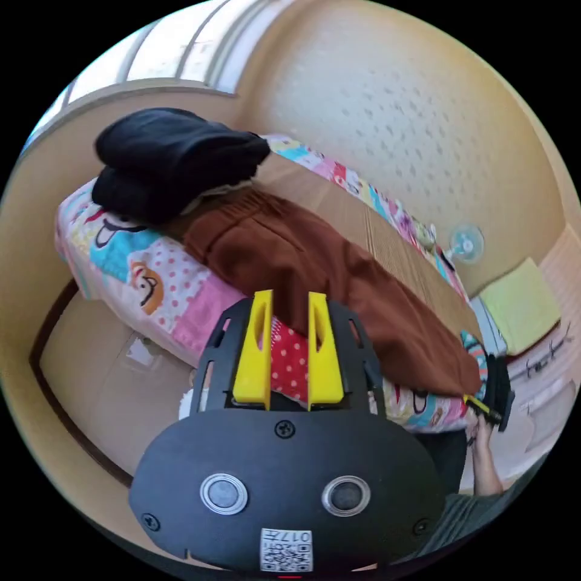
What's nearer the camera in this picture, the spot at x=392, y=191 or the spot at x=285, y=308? The spot at x=285, y=308
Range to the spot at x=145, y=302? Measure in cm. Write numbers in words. Eighteen centimetres
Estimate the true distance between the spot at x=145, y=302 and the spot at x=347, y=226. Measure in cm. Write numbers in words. Sixty centimetres
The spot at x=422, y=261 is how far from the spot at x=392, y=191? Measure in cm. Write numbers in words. Ninety-five centimetres
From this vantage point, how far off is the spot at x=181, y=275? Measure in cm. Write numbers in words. Twenty-two centimetres
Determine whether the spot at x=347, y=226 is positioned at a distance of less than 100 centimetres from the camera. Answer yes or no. Yes
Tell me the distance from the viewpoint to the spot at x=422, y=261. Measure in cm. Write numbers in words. Eighty-eight centimetres
